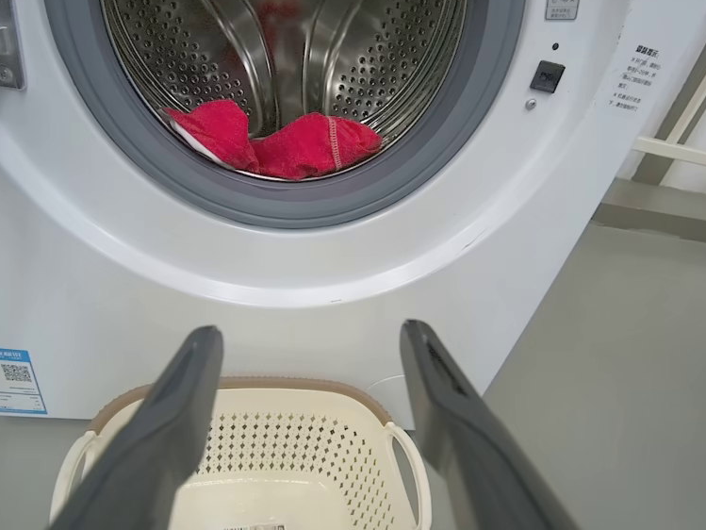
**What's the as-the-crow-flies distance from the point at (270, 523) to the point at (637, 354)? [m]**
0.733 m.

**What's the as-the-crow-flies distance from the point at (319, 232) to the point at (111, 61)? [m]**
0.207 m.

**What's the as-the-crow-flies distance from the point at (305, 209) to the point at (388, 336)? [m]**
0.166 m.

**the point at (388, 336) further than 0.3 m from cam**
Yep.

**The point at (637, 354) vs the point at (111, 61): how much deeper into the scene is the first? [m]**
0.560 m.

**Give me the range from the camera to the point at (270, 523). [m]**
0.465 m.

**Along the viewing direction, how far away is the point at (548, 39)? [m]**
0.337 m.

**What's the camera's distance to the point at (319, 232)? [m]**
0.410 m.

